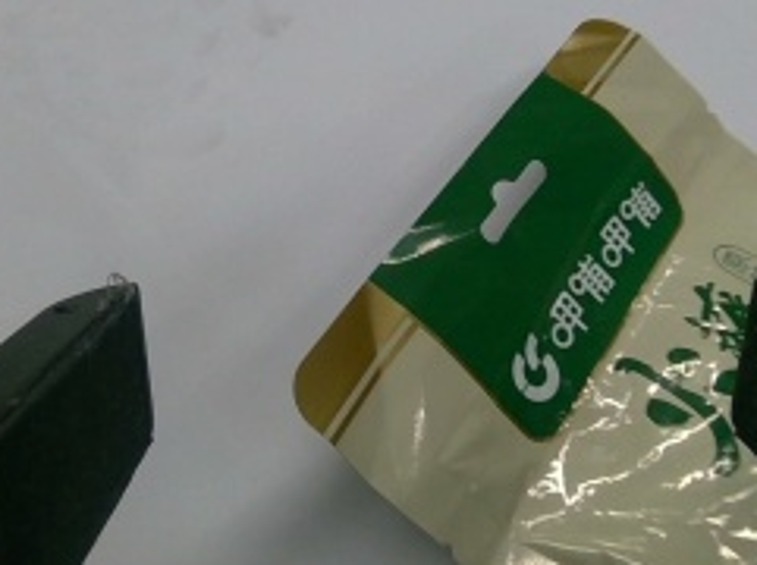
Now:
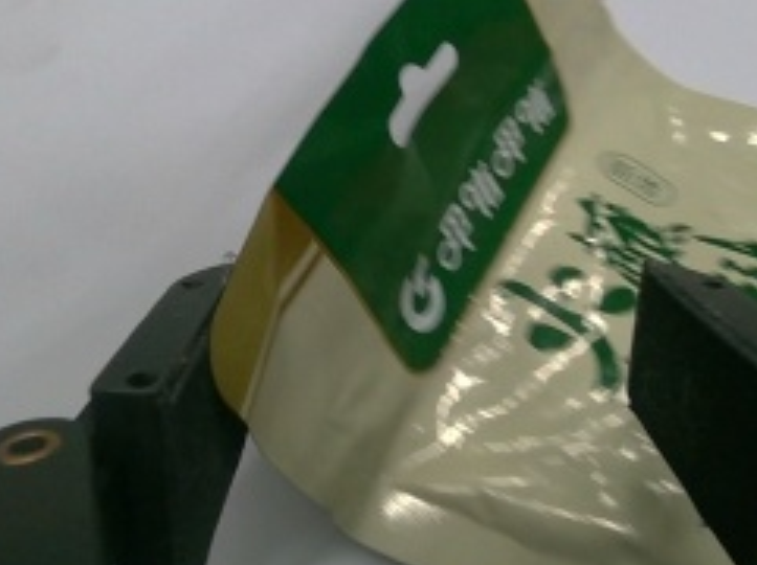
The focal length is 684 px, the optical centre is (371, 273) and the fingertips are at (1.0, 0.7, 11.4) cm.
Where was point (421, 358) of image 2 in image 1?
[540, 425]
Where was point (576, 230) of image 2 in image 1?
[692, 315]
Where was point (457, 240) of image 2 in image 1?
[569, 322]
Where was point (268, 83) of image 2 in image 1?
[402, 169]
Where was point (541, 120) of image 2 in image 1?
[648, 216]
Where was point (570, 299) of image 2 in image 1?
[684, 378]
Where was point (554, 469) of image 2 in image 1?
[676, 537]
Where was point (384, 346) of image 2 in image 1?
[499, 412]
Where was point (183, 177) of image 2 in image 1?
[325, 249]
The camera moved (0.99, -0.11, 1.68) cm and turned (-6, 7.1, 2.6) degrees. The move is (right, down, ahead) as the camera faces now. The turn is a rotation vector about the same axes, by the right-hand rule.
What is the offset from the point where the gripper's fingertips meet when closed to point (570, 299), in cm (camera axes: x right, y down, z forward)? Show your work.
In image 1: (684, 378)
Lens distortion: small, but the point shifts too little to triangulate reliably
Estimated depth ~ 13.9 cm
Right of the camera = (x - centre x) * depth / focal length = (570 - 371) * 13.9 / 684 = 4.0 cm
Down from the camera = (y - centre y) * depth / focal length = (299 - 273) * 13.9 / 684 = 0.5 cm
Offset = (right, down, depth) - fingertips = (4.0, 0.5, 13.9) - (1.0, 0.7, 11.4) = (3.0, -0.2, 2.5) cm
If I closed now, would that point be between the fingertips? no
